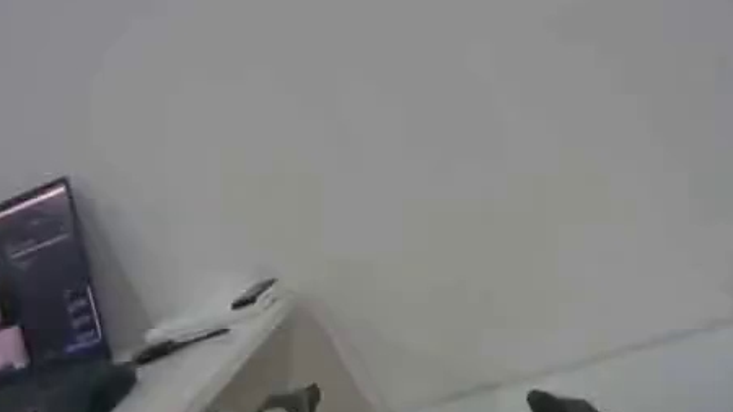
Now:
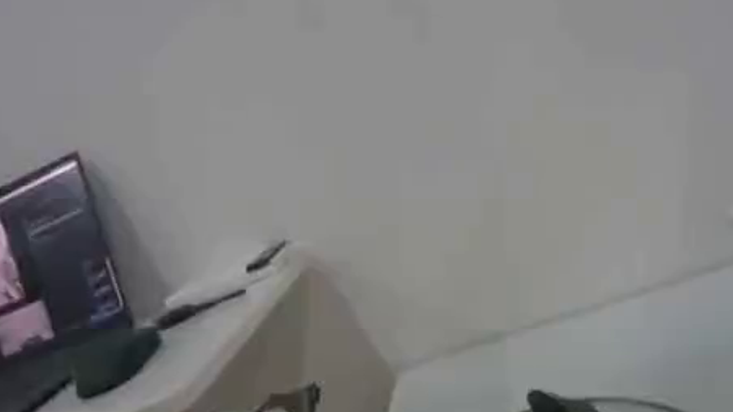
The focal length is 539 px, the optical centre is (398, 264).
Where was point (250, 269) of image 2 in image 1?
[235, 306]
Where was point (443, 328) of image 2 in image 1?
[432, 375]
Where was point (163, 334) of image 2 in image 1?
[140, 372]
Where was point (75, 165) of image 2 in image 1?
[63, 190]
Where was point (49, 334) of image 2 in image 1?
[22, 363]
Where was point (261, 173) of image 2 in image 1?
[254, 208]
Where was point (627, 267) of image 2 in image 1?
[623, 323]
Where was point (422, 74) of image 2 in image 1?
[422, 118]
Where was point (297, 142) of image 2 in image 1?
[292, 179]
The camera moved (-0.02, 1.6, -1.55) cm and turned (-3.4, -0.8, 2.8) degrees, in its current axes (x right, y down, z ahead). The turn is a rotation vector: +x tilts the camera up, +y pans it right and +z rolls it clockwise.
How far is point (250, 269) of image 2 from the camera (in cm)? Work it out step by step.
Match in image 1: (235, 306)
Lens distortion: small
Without the rotation = (235, 306) rotated by (3.4, 0.8, -2.8) degrees = (245, 282)
Shift in y = 282 - 269 = 13 px
Pixels from centre = 282 - 264 = 18 px
Depth = (focal length · move down - pixels from centre · move ahead) / shift = (539 · 1.6 - 18 · (-1.55)) / 13 = (862.4 - (-27.9)) / 13 = 890.3 / 13 = 68.5 cm
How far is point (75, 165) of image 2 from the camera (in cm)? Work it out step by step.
Match in image 1: (63, 190)
Lens distortion: small
Without the rotation = (63, 190) rotated by (3.4, 0.8, -2.8) degrees = (66, 174)
Shift in x = 66 - 75 = -9 px, too small to triangulate
Estimated depth ≈ 73.2 cm
